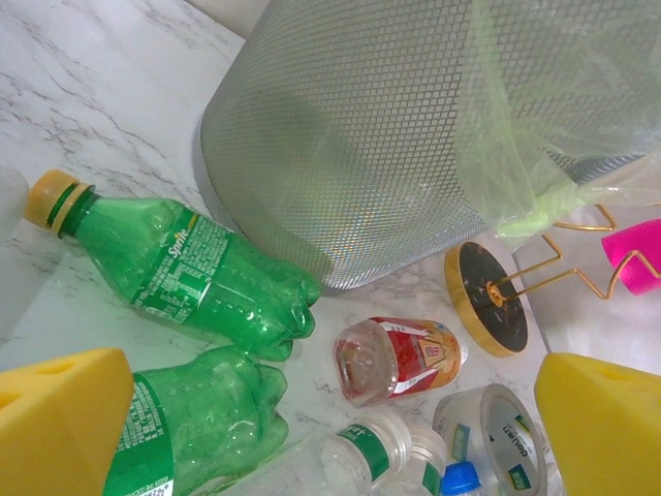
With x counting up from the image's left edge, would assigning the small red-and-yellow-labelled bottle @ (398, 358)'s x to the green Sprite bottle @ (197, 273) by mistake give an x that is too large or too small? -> Too large.
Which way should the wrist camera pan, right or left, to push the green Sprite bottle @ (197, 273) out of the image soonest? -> Right.
